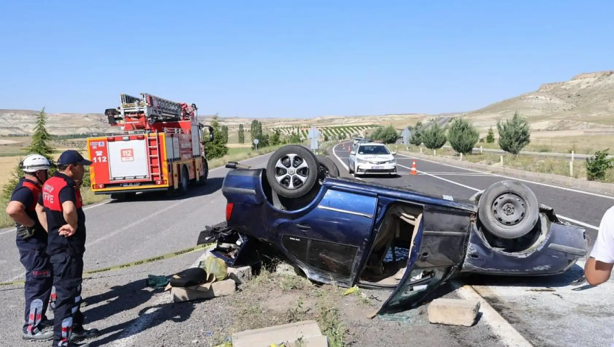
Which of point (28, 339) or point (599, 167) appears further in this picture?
point (599, 167)

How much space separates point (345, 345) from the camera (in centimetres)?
381

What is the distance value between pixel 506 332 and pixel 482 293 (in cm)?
107

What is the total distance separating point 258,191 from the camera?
5.21 metres

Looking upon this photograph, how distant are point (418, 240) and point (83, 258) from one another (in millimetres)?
5560

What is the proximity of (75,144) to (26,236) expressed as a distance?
261 ft

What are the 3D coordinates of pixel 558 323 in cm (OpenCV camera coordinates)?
(231, 137, 427)

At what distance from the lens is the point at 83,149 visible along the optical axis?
2206 centimetres

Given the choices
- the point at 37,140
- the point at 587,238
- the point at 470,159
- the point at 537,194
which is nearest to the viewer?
the point at 587,238

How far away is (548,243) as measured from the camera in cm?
503

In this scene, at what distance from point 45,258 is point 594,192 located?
1509 cm

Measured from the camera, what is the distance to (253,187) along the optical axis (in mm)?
5266

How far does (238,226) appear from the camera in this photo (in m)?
5.38

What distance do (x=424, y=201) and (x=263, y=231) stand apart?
1781 mm

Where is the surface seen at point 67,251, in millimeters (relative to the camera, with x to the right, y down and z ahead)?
(-2019, 653, 3910)

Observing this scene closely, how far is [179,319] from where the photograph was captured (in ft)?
15.0

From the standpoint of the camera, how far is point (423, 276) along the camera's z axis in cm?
470

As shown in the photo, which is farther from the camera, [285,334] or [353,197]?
[353,197]

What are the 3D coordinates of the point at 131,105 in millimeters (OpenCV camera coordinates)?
(-6425, -2502, 16969)

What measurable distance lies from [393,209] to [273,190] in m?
1.31

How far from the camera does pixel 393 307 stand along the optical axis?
14.9ft

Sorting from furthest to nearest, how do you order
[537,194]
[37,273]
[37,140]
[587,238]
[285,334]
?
[37,140] → [537,194] → [587,238] → [37,273] → [285,334]
